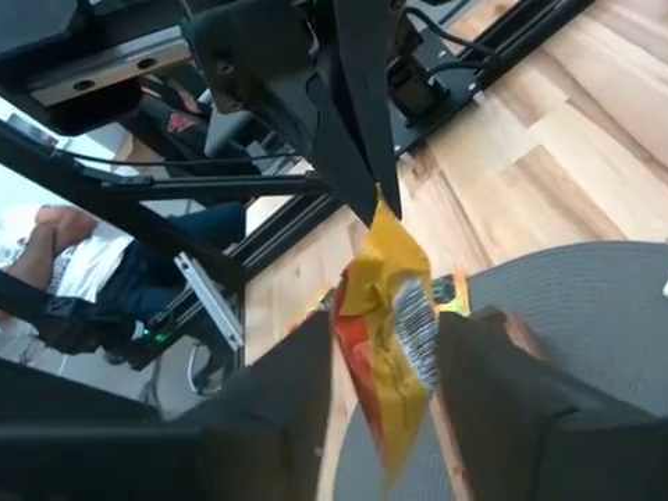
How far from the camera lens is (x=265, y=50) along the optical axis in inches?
5.13

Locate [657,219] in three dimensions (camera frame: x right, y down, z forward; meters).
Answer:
(0.230, -0.022, 0.310)

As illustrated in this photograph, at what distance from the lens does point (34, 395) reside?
178.3 cm

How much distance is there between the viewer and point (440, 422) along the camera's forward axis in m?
0.295

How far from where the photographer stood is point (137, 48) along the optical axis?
0.460 ft

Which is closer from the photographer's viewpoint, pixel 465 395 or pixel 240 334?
pixel 465 395

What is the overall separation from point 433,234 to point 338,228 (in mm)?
156

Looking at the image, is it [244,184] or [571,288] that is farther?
[244,184]

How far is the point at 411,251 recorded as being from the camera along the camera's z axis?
10.5 centimetres

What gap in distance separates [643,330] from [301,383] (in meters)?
0.295

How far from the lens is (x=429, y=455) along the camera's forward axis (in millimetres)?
340

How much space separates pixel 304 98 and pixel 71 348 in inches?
28.69

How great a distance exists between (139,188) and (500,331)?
1.472 ft

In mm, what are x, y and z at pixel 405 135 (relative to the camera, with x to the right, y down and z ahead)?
(87, -139, 546)

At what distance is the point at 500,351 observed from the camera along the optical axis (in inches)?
3.18

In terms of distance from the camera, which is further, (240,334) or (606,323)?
(240,334)

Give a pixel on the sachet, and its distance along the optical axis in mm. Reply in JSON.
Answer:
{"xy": [384, 323], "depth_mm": 99}

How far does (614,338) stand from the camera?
0.951 feet
